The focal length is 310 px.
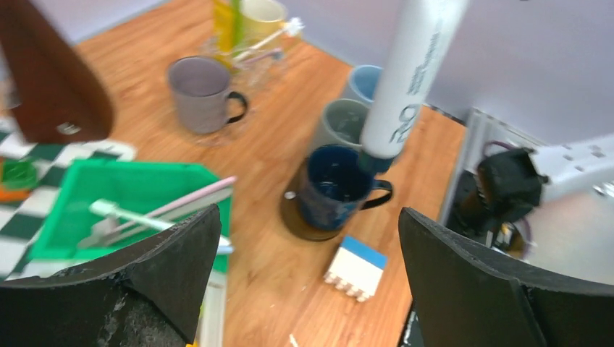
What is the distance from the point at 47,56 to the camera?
35.5 cm

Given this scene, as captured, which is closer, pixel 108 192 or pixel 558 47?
pixel 108 192

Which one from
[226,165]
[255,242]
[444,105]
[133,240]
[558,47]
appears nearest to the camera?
[133,240]

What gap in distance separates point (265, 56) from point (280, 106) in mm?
116

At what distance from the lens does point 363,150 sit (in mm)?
242

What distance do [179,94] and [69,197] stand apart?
18.5 cm

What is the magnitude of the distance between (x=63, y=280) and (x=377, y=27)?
754 millimetres

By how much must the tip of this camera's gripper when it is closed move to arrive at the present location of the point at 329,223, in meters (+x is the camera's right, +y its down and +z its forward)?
(0.023, 0.043, 0.260)

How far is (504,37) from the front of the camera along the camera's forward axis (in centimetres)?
60.0

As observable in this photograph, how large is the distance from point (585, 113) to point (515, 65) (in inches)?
6.76

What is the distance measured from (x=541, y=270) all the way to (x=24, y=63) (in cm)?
49.8

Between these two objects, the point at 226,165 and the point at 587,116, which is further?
the point at 587,116

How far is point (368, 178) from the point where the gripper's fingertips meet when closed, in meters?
0.259

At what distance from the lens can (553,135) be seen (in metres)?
0.681

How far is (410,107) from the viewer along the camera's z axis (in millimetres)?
207

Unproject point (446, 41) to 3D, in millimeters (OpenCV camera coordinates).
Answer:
(79, -80, 183)

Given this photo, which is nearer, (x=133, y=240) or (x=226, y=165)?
(x=133, y=240)

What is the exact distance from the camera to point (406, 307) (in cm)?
42.4

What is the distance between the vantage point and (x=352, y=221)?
1.578 feet

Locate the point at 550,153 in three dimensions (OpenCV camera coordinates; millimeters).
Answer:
(314, -30, 409)

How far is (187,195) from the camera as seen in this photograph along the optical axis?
392 mm

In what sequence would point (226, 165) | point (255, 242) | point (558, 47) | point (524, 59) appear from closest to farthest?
point (255, 242)
point (226, 165)
point (558, 47)
point (524, 59)

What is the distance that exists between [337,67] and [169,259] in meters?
0.659

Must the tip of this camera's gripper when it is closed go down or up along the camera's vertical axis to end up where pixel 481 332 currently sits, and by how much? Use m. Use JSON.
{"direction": "down", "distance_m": 0.022}

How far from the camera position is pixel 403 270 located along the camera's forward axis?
45.3cm

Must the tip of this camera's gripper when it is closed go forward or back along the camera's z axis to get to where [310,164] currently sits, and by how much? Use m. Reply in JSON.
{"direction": "forward", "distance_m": 0.243}

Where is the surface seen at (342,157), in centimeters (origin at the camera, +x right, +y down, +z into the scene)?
(4.0, -2.5, 41.8)
